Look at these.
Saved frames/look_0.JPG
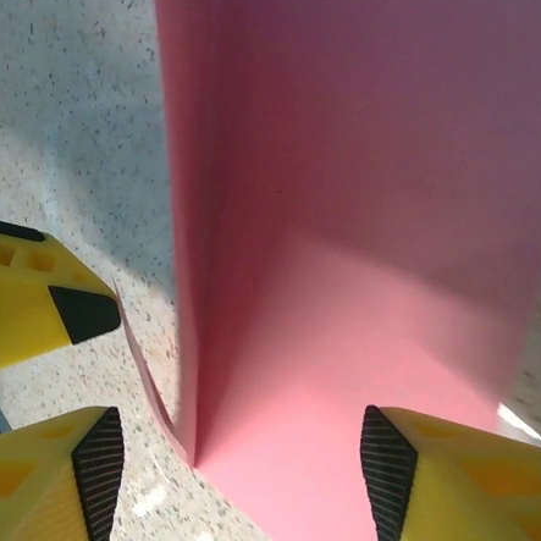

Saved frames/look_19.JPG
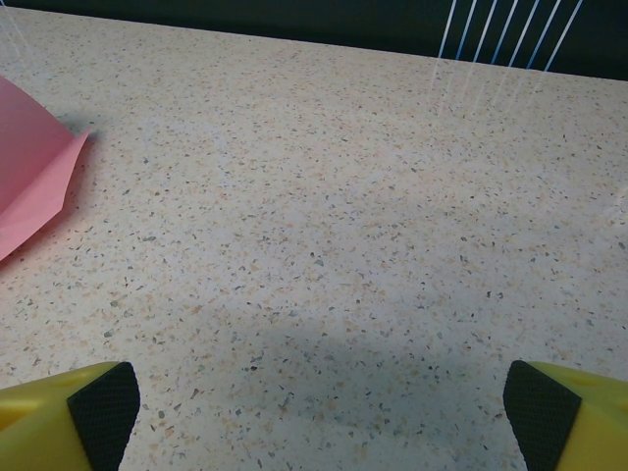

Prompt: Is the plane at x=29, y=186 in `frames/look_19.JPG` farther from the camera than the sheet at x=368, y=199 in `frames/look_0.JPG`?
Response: Yes.

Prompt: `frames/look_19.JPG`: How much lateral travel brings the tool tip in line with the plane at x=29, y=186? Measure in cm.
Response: 18.3 left

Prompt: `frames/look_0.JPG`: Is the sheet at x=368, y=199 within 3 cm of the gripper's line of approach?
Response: No.

